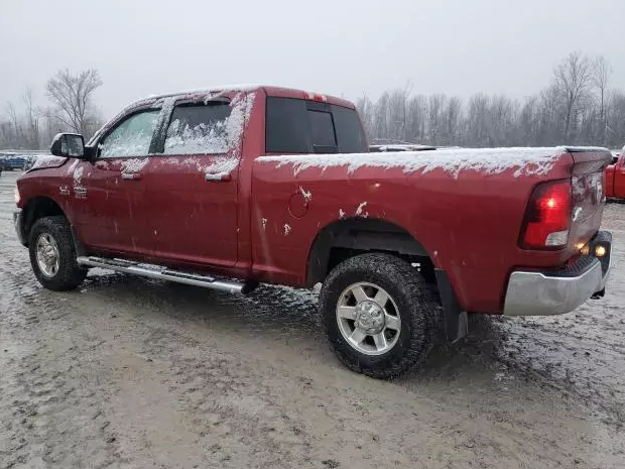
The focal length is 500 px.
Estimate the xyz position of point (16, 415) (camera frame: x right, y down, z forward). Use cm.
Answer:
(-165, 101, 281)

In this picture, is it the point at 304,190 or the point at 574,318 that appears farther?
the point at 574,318

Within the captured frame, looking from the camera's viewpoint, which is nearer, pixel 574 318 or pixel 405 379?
pixel 405 379

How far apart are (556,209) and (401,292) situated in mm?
987

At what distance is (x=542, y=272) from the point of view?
8.88 ft

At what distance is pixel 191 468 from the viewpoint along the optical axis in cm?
234

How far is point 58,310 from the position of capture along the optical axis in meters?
4.69

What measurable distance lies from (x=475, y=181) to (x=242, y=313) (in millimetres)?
2655

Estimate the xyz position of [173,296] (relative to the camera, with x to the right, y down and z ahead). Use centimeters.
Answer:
(-144, 64, 522)

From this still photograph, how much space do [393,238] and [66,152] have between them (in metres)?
3.38

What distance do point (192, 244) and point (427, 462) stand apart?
99.0 inches

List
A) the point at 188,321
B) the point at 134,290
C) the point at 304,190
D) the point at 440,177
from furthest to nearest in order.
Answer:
1. the point at 134,290
2. the point at 188,321
3. the point at 304,190
4. the point at 440,177

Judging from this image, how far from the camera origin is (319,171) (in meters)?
3.34

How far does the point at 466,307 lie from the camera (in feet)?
9.70

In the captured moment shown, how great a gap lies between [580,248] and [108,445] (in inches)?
114

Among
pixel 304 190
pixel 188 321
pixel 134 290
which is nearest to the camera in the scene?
pixel 304 190

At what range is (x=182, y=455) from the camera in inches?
96.1

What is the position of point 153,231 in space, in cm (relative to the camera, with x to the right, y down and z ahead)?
(-138, -3, 437)

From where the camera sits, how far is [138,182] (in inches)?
173

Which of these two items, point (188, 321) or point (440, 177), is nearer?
point (440, 177)

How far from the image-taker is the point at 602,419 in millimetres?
2801

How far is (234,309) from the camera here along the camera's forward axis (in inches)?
188

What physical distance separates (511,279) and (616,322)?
232 centimetres
